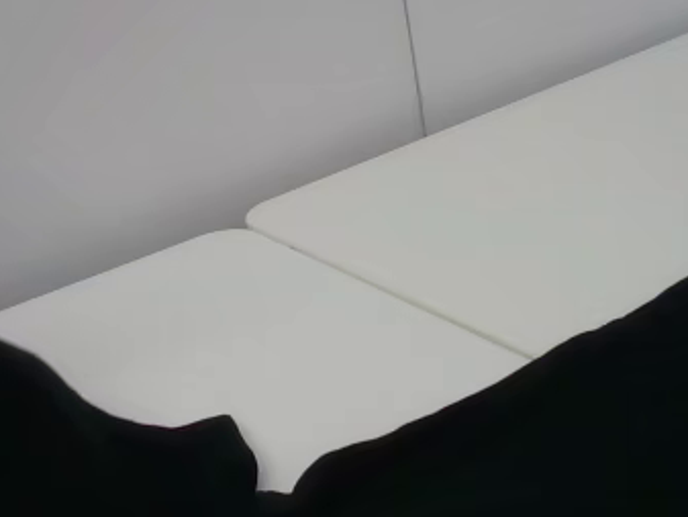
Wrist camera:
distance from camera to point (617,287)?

Its depth is about 25.2 inches.

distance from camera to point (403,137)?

Its depth is about 36.6 inches.

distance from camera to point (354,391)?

Its depth is about 23.3 inches.

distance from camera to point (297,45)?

Its depth is about 33.9 inches.

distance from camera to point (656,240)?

Its depth is about 26.9 inches.

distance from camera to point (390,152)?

Its depth is about 36.5 inches.

